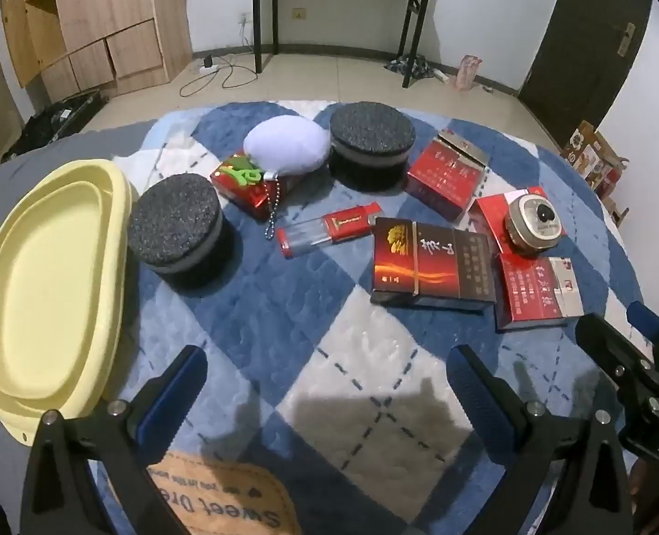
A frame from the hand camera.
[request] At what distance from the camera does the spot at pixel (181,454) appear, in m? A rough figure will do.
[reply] The spot at pixel (181,454) sits about 0.13 metres away.
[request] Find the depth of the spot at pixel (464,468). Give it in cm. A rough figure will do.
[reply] 13 centimetres.
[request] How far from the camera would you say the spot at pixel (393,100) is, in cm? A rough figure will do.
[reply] I'd estimate 112 centimetres.
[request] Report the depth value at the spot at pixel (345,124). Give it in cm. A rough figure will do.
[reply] 18 centimetres or so.
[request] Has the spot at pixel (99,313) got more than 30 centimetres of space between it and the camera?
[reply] nope
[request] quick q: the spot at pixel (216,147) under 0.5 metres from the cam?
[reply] yep
